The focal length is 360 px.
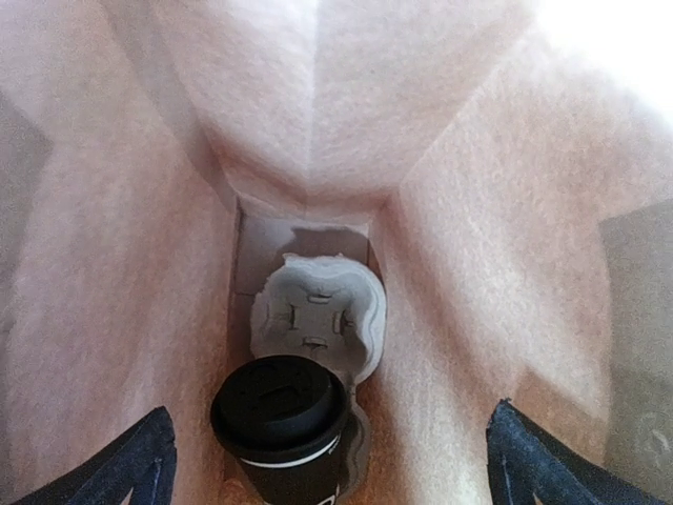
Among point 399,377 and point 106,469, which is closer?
point 106,469

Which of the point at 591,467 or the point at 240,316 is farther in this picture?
the point at 240,316

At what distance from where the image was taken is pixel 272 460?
0.581ft

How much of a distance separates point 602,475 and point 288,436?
163 millimetres

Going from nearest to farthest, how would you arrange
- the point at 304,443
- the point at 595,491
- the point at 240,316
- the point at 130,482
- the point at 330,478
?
the point at 595,491 < the point at 130,482 < the point at 304,443 < the point at 330,478 < the point at 240,316

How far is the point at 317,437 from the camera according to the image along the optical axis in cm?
18.4

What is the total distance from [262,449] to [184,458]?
0.044 m

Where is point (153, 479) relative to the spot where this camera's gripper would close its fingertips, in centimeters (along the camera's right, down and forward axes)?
(-4.9, 1.1, -1.6)

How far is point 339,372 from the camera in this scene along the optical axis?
0.285 metres

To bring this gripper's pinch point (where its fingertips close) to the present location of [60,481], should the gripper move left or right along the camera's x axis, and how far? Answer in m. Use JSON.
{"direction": "left", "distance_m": 0.058}

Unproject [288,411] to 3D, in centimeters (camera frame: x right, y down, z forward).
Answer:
(-2.2, 9.1, 18.9)

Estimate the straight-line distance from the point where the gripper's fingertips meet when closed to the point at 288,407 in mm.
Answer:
108

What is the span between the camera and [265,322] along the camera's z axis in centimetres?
28.6

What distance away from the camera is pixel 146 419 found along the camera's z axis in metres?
0.081

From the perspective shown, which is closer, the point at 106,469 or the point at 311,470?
the point at 106,469

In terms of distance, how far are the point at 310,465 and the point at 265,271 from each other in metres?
0.164

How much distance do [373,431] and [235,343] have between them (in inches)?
5.13

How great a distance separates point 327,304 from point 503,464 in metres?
0.229

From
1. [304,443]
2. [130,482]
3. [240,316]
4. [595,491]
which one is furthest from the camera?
[240,316]

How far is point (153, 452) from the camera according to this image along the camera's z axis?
3.08 inches

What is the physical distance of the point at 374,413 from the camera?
26.5 cm

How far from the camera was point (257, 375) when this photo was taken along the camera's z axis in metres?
0.222

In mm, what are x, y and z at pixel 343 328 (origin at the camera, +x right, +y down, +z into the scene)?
(13, 67, 305)

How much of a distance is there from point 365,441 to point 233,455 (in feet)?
0.355

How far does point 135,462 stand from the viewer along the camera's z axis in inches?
2.73

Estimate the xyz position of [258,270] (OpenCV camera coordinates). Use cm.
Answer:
(-5.9, 1.8, 30.3)

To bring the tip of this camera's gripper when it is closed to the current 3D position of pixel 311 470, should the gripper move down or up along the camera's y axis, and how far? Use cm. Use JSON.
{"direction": "down", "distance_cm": 8.1}
